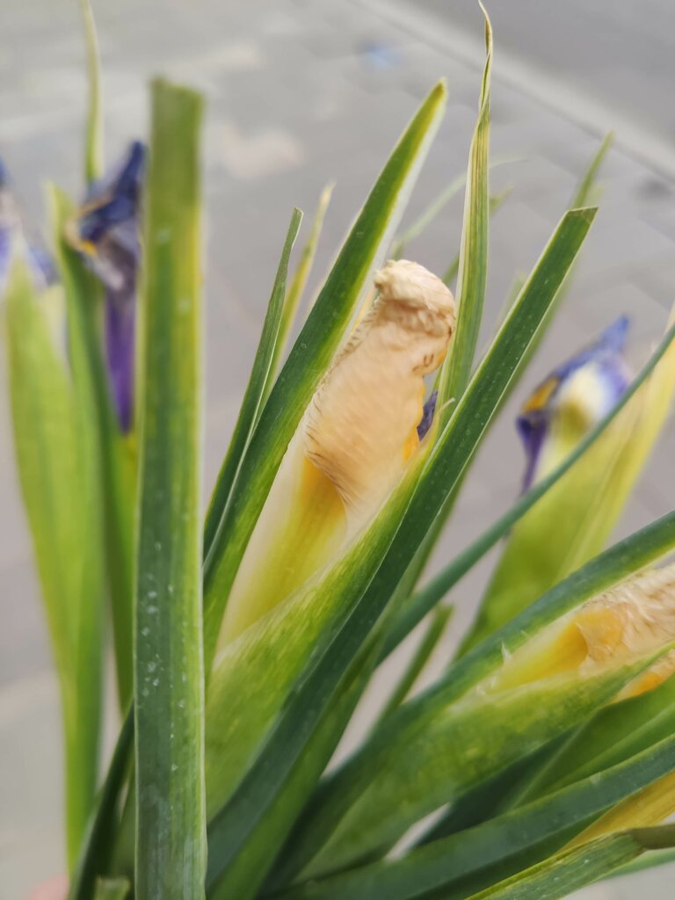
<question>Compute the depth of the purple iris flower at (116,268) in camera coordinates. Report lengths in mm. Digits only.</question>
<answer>250</answer>
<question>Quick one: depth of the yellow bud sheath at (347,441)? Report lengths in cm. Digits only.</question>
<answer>18.1</answer>
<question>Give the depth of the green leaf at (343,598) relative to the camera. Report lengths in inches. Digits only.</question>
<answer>7.5</answer>
